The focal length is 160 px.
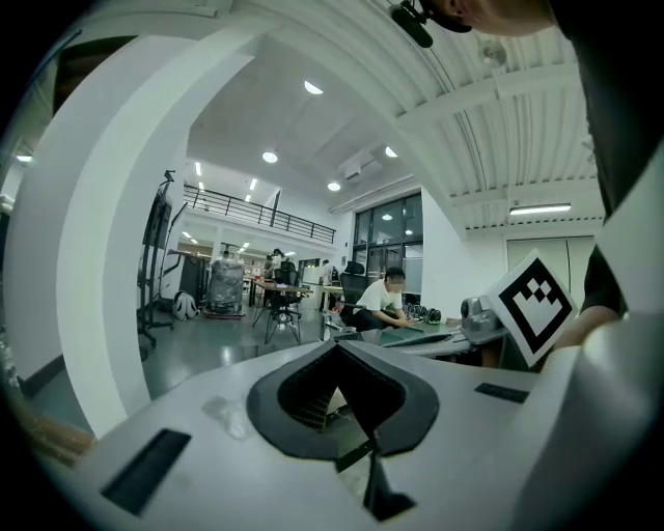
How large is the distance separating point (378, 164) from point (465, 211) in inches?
144.37

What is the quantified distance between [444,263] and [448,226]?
1134 mm

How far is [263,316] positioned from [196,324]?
1.309 metres

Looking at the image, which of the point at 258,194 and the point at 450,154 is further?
the point at 258,194

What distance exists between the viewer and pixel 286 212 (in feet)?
21.710

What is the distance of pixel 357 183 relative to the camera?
20.862 feet

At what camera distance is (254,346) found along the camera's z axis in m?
0.578

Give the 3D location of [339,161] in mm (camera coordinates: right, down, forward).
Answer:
(130, -3952, 5287)

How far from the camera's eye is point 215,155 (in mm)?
4354

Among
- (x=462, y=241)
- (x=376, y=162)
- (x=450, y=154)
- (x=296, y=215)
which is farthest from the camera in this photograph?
(x=296, y=215)

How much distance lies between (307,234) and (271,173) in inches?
121.41

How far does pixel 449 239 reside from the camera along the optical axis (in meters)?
4.004

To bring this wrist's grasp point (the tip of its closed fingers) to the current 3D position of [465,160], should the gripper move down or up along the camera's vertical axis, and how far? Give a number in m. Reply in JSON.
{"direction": "up", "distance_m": 1.431}

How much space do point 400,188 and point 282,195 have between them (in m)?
5.003

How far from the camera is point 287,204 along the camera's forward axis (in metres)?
6.653

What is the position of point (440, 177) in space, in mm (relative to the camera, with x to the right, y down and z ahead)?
(1553, -1314, 1910)

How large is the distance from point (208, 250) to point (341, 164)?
6627 mm

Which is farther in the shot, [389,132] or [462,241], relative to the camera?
[462,241]

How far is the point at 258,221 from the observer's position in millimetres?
5776

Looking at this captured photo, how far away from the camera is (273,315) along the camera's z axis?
2.991 meters

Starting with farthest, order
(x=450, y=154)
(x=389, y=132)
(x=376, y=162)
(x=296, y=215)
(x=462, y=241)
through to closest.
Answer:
(x=296, y=215), (x=376, y=162), (x=462, y=241), (x=450, y=154), (x=389, y=132)

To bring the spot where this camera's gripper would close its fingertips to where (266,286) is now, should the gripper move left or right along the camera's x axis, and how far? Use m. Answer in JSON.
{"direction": "left", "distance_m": 0.766}

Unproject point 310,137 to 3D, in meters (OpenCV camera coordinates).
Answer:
(-0.843, -4.234, 4.286)

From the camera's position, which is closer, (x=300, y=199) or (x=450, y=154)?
(x=450, y=154)

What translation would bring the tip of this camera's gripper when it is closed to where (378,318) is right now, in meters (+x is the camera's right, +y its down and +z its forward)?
(0.428, 0.504, 1.451)

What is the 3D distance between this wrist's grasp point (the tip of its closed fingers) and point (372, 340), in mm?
918

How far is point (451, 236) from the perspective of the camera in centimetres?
396.1
